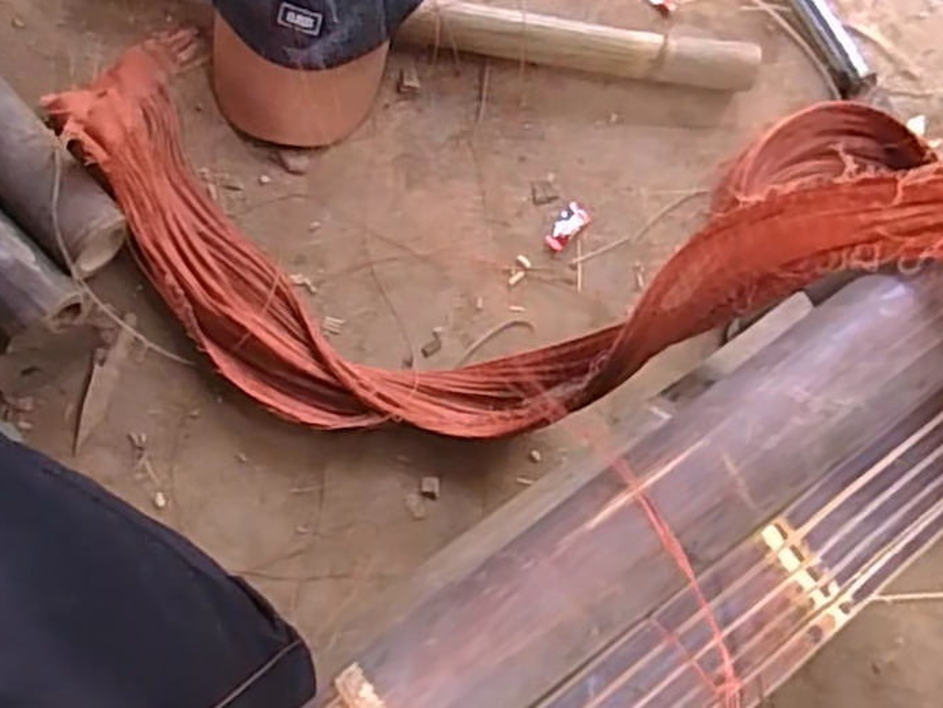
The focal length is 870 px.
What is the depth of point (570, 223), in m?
0.838
